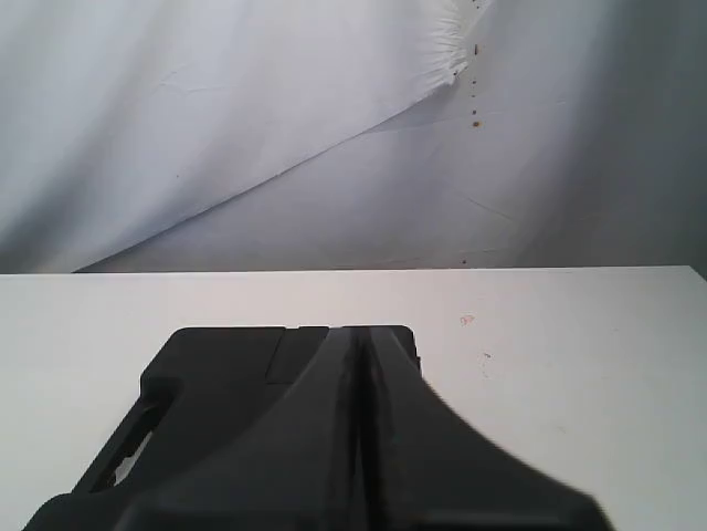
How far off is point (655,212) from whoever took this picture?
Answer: It's 88.6 cm away.
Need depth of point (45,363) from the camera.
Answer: 56.4 cm from the camera.
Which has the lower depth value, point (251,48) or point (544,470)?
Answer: Closer: point (544,470)
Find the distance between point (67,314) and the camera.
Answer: Somewhere near 66.4 cm.
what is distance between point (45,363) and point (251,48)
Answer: That's roughly 52.6 cm.
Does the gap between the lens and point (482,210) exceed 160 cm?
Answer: no
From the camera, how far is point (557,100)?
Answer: I'd estimate 83.8 cm.
